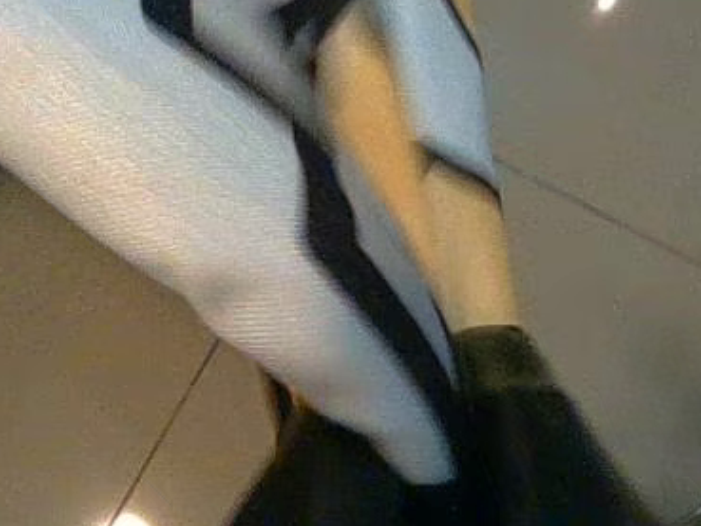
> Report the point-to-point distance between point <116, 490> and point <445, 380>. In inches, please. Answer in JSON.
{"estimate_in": 24.7}
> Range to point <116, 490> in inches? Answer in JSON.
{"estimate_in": 24.9}
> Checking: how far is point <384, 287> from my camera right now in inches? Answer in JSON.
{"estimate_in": 2.5}
